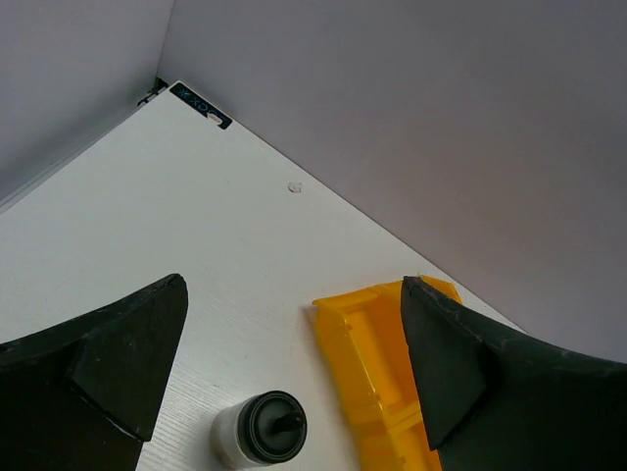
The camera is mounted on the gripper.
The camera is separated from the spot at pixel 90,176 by 49 cm.
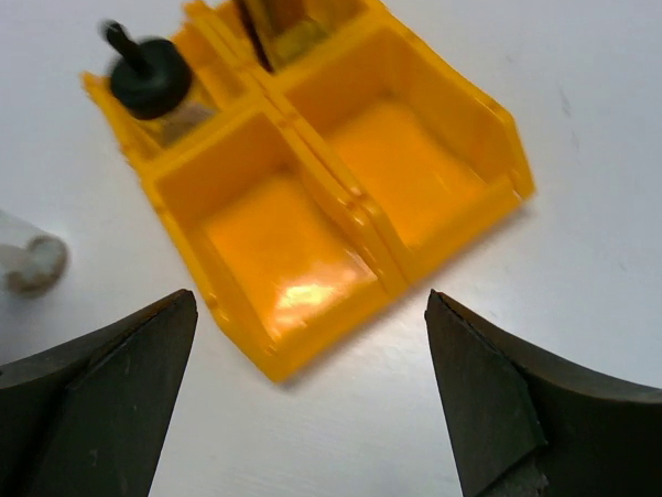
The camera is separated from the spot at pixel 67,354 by 9 cm.
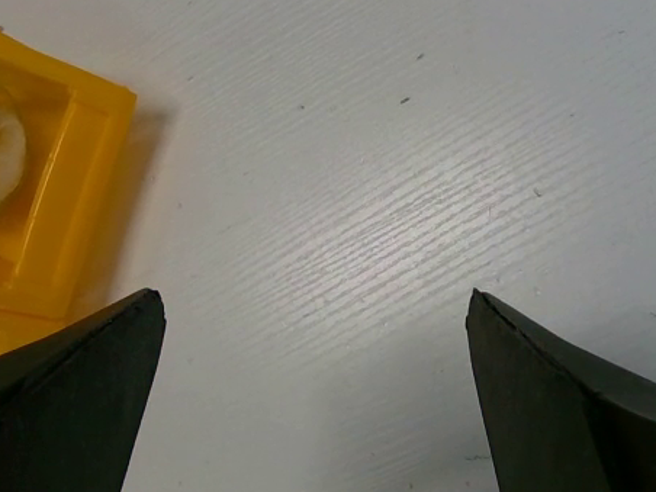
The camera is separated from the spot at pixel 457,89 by 25 cm.
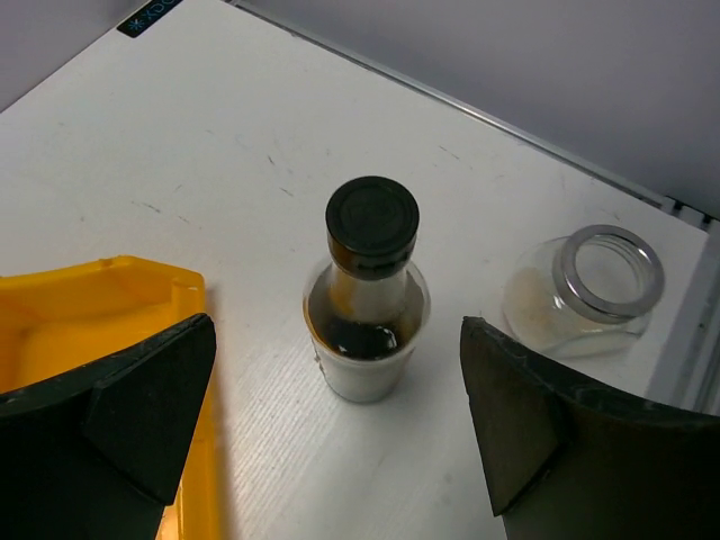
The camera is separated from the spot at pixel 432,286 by 40 cm.
